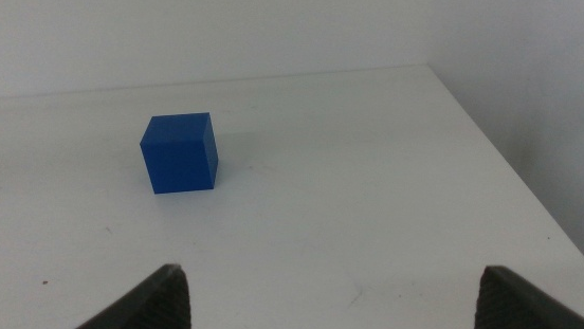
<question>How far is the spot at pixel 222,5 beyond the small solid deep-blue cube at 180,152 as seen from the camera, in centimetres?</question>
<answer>It's 19.1 cm deeper.</answer>
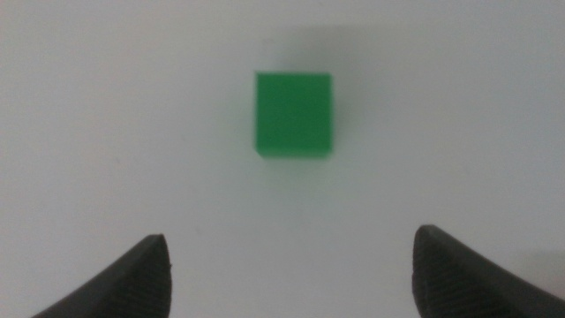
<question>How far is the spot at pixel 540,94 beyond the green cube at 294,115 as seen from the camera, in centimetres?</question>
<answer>It's 4.5 cm deeper.</answer>
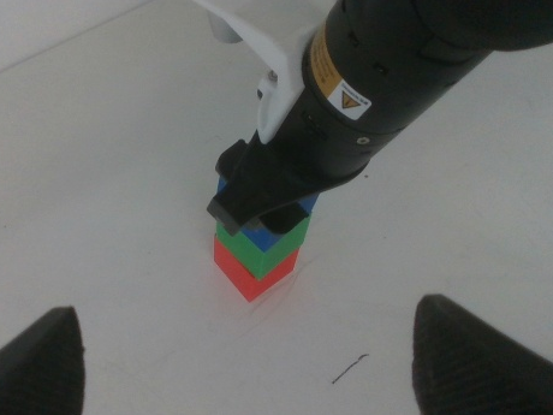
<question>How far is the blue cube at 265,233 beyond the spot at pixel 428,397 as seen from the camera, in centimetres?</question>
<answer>It's 26.9 cm deeper.</answer>
